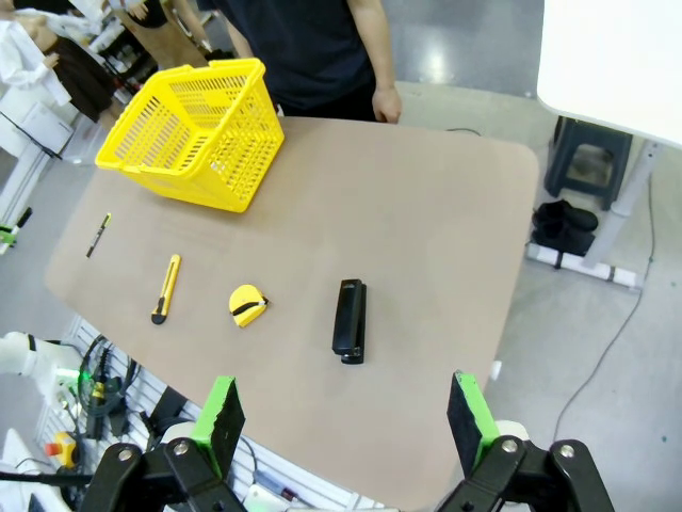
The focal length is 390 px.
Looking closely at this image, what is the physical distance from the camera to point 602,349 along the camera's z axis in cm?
119.3

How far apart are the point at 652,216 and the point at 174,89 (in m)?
1.811

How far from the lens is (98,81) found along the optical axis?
6.013ft

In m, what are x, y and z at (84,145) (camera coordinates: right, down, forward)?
(-2.254, -1.057, 2.765)

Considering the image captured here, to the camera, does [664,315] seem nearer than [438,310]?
No

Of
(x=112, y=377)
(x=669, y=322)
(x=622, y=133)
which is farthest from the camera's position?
(x=669, y=322)

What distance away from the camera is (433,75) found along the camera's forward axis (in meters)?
1.940

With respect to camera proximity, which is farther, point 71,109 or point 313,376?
point 71,109

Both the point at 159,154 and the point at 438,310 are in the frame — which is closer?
the point at 438,310

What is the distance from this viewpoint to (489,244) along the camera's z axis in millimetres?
545

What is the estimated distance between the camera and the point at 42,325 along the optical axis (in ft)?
7.387

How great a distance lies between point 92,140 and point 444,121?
2854mm

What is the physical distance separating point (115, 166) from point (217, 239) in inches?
9.86

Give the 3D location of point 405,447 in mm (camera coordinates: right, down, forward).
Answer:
(86, 242, 474)

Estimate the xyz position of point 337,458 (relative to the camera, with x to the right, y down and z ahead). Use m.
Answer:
(-0.005, 0.268, 0.496)

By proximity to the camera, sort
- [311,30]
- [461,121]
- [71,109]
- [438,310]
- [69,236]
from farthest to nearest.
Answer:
1. [71,109]
2. [461,121]
3. [69,236]
4. [311,30]
5. [438,310]

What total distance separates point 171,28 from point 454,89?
1599mm

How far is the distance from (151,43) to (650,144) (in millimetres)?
2279

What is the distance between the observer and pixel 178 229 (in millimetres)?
773

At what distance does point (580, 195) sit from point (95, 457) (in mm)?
1964

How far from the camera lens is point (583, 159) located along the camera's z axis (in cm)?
144.5

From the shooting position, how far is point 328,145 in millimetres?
718

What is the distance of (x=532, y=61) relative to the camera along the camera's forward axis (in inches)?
70.10
